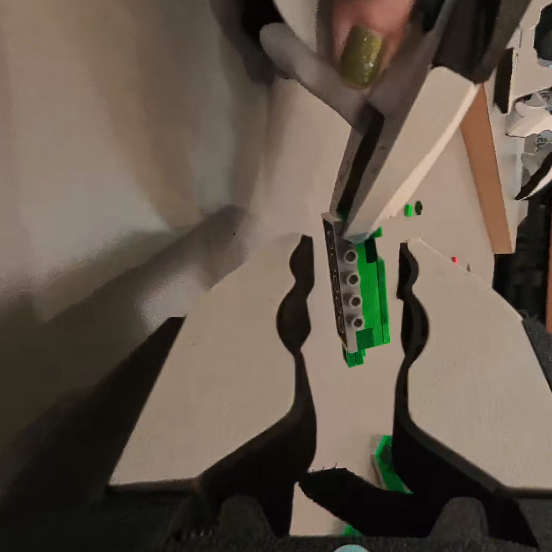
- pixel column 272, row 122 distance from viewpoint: 0.170 m.
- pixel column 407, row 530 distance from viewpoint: 0.115 m.
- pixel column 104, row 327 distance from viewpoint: 0.120 m.
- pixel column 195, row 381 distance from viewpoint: 0.082 m.
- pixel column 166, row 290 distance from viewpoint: 0.135 m.
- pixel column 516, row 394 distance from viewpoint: 0.070 m.
